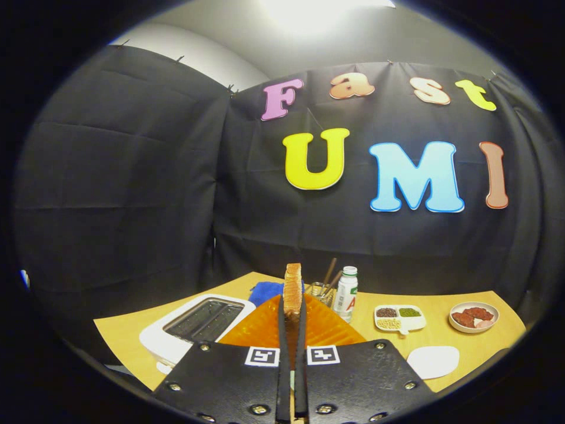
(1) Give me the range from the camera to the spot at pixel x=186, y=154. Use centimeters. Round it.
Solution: ~97 centimeters
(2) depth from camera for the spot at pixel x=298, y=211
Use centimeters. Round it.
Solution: ~85 centimeters
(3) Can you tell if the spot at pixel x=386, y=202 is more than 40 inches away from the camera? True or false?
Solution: false
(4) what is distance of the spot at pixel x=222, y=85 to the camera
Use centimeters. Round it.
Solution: ~109 centimeters
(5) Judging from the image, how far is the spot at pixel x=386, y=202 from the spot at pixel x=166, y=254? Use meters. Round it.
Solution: ~1.08 meters
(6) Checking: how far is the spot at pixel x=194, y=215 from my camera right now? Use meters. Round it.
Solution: ~1.05 meters
